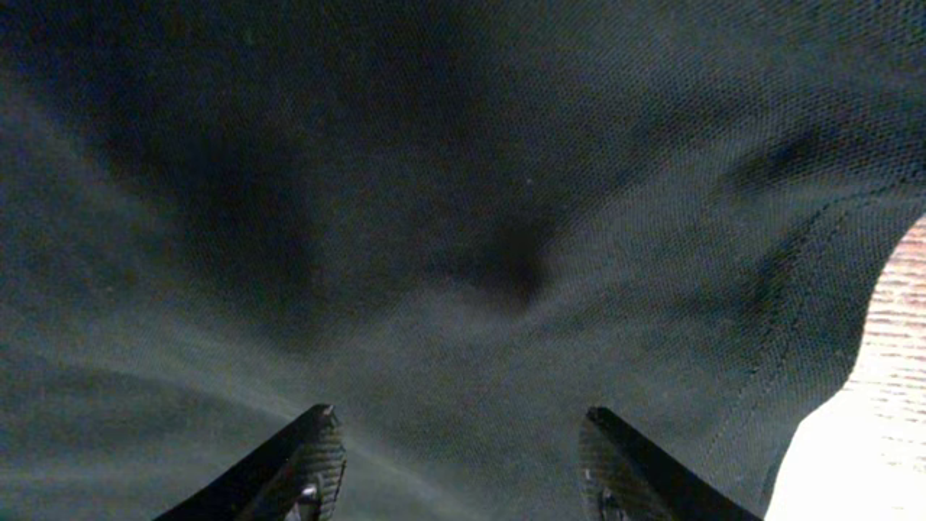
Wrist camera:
How far ahead, along the approach direction, is the fabric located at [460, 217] from the gripper fingers? No need to be exact.
Answer: Estimated 3cm.
In this wrist-cam shot, should you move up or down to point straight at the fabric?
Answer: Up, in the image.
